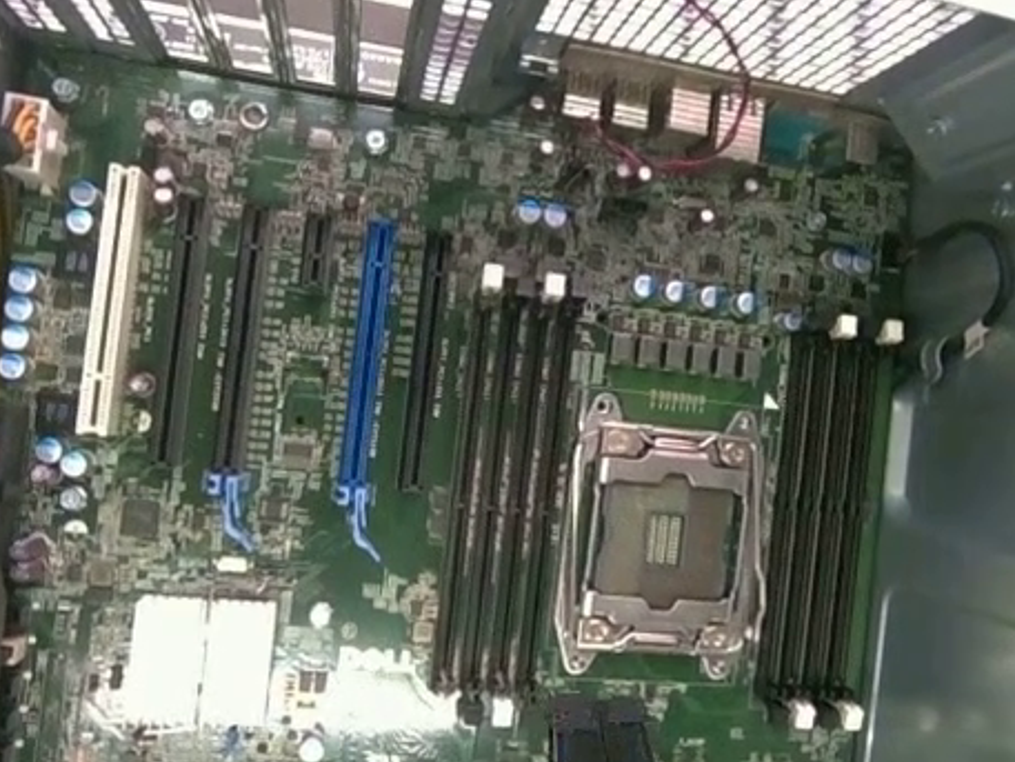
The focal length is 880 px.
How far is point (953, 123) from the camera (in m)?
0.275
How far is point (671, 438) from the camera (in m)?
0.326
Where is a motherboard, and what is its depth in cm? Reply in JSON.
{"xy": [443, 425], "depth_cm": 31.0}
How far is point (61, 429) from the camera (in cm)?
28.0
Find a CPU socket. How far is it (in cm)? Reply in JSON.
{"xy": [658, 565], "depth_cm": 32.6}
